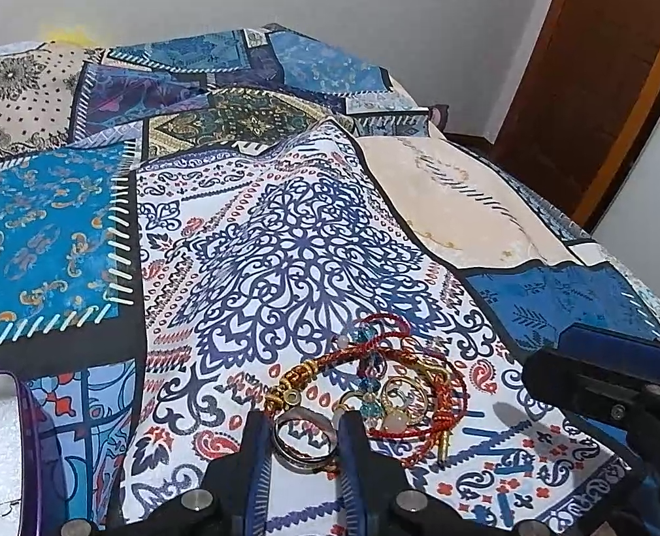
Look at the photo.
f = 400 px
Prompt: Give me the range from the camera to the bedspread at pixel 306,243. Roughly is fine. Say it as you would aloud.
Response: eighteen centimetres

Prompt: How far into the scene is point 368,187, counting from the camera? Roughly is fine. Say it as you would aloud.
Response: twenty-five centimetres

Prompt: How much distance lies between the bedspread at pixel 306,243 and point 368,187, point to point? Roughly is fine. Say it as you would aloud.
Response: nine centimetres

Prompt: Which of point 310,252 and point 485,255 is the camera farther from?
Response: point 485,255

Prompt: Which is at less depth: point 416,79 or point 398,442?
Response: point 398,442

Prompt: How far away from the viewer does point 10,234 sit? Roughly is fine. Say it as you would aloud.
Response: twenty centimetres

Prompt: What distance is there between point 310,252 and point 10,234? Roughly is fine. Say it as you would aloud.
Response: twenty centimetres

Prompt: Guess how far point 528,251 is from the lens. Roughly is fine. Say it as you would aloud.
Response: twenty-four centimetres

